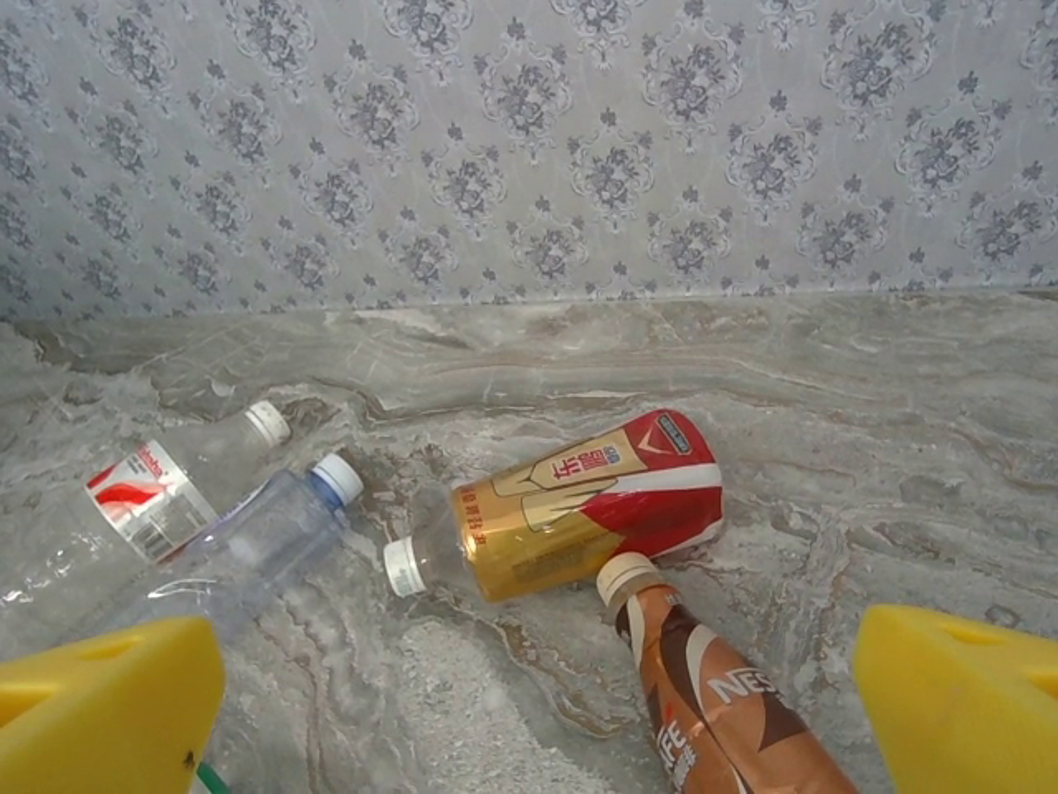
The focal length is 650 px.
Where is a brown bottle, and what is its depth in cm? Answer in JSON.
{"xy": [729, 735], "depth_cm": 24.5}
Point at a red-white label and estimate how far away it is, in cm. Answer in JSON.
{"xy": [144, 495], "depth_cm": 39.0}
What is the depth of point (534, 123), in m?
0.47
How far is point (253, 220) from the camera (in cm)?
57.2
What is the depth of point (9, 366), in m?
0.62
